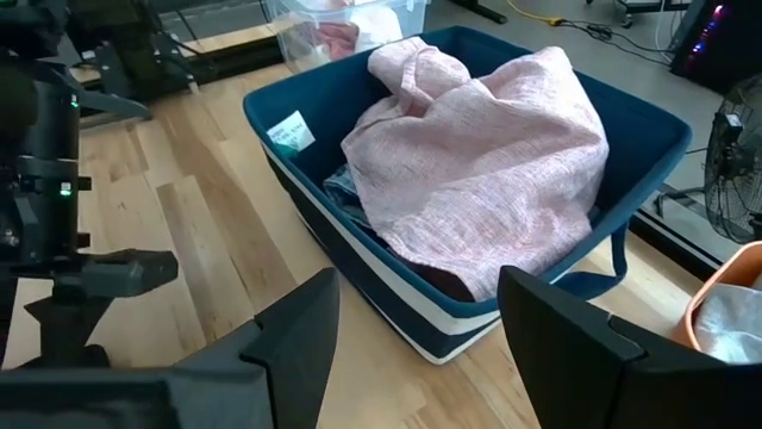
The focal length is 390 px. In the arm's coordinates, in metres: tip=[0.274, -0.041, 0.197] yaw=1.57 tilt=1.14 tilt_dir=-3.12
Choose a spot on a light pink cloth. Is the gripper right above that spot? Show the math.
Light pink cloth: pixel (478, 155)
Going straight down, the gripper lands: below the picture
Gap right in the picture ≈ 0.055 m
Gap up in the picture ≈ 0.190 m
Picture right, in the arm's axes = (cos(yaw), sin(yaw)) = (cos(1.57), sin(1.57)) = (0.001, 1.000)
Picture up, in the arm's axes = (-sin(yaw), cos(yaw)) = (-1.000, 0.001)
Move = gap right × picture right + gap up × picture up = 0.055 × (0.001, 1.000) + 0.190 × (-1.000, 0.001) = (-0.190, 0.055) m
Goal = tip + move = (0.274, -0.041) + (-0.190, 0.055) = (0.084, 0.014) m
Distance to move = √((-0.190)² + 0.055²) = 0.198 m
Lined up (within 0.02 m)? 0.198 ≥ 0.02, so no
